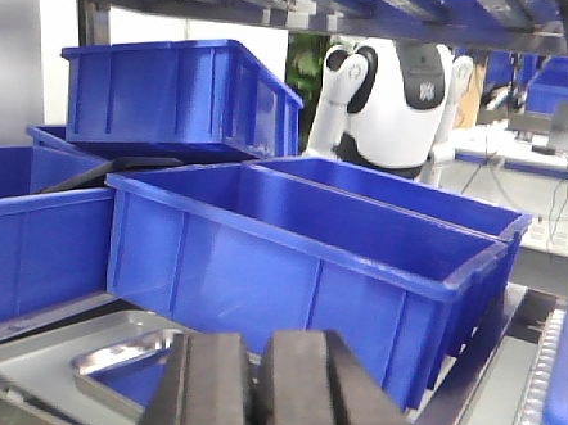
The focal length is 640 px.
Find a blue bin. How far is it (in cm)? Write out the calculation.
Position in the image: (251, 249)
Opposite edges: (116, 200), (451, 324)
Span in pixels = sqrt((451 - 116)^2 + (324 - 200)^2) = 357 px
Actual span: about 45.6 cm
Distance from the camera = focal length * actual span / span in pixels = 640 * 45.6 / 357 = 81.7 cm
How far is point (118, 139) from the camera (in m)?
1.110
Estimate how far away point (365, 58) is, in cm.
178.8
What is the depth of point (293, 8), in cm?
124.7
